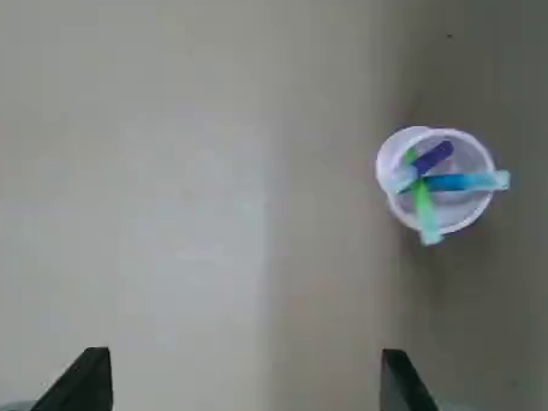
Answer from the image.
> How far into the scene is the pink cup at column 477, row 154, counting from the camera in millimeters? Digits only.
394
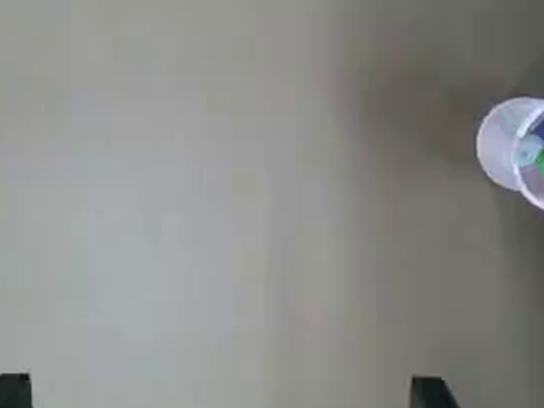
> How far into the scene is pixel column 47, row 58, counting from the camera in millimeters? Digits only.
556
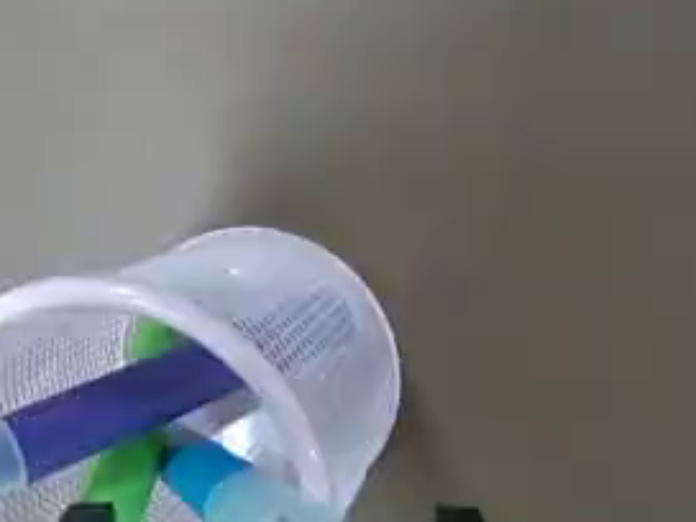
> How far into the scene is the light blue pen at column 249, row 513, counting from the camera in millimeters? Digits only.
182
